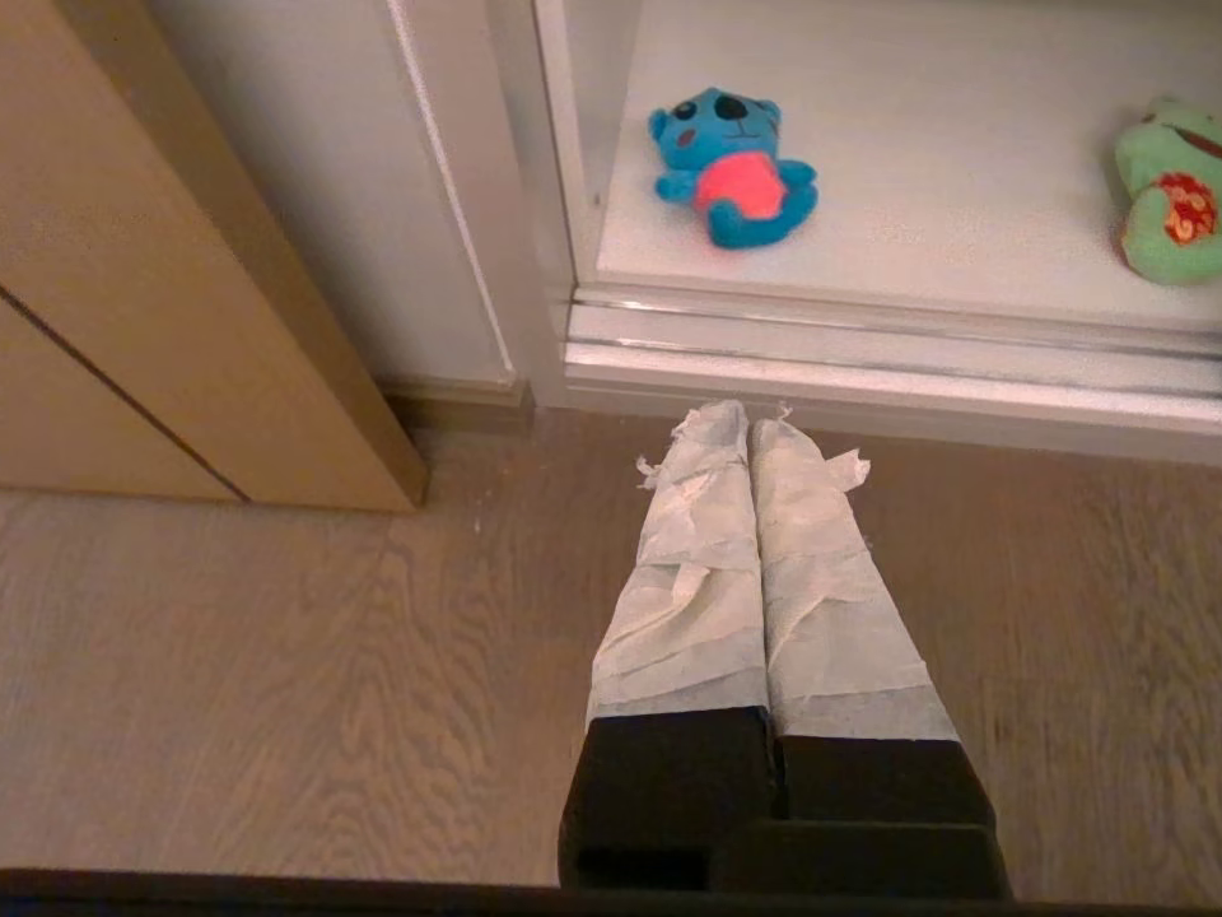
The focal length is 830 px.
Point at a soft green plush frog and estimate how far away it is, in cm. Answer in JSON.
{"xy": [1184, 154], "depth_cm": 76.0}
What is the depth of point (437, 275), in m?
0.629
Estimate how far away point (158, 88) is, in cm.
36.3
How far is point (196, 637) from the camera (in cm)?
73.3
